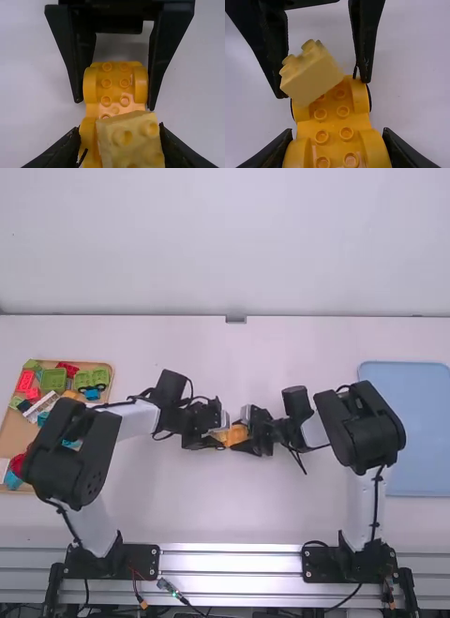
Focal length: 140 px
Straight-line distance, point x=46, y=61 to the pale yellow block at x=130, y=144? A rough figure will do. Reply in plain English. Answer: From point x=46, y=61 to the pale yellow block at x=130, y=144 it is 14 centimeters.
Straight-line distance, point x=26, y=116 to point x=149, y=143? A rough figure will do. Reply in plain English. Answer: From point x=26, y=116 to point x=149, y=143 it is 12 centimeters.
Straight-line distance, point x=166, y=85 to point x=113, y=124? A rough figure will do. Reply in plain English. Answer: From point x=166, y=85 to point x=113, y=124 it is 9 centimeters.
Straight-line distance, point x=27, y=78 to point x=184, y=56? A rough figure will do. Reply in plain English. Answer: From point x=27, y=78 to point x=184, y=56 it is 18 centimeters.
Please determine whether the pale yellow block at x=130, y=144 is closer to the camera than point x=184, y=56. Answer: Yes
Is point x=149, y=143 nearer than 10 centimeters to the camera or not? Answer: Yes
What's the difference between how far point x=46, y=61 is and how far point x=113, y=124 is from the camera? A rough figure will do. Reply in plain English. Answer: The distance from the camera to point x=46, y=61 exceeds that to point x=113, y=124 by 8 centimeters.
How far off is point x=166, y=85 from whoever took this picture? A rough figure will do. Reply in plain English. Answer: In camera coordinates, point x=166, y=85 has a depth of 15 centimeters.
